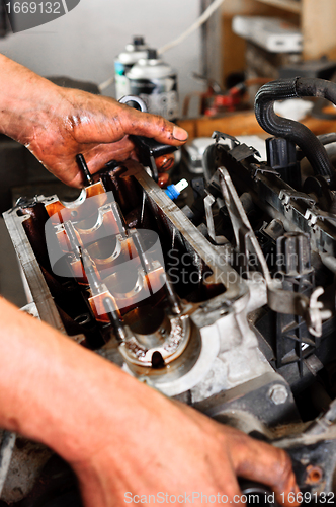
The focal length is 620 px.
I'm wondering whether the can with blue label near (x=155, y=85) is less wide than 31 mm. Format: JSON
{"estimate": false}

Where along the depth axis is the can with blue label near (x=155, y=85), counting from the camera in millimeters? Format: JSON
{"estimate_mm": 930}

